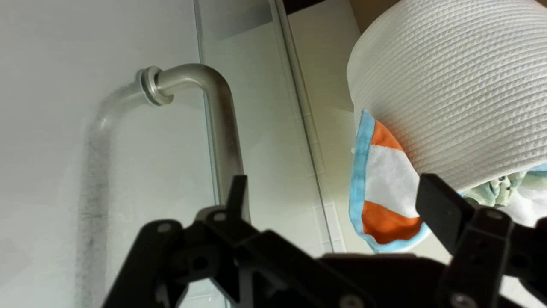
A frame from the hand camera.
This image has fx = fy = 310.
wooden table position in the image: Not in this picture
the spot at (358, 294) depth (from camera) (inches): 2.8
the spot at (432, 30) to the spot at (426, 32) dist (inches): 0.3
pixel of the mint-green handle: Not in the image
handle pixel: (222, 128)
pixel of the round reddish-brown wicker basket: Can't see any round reddish-brown wicker basket
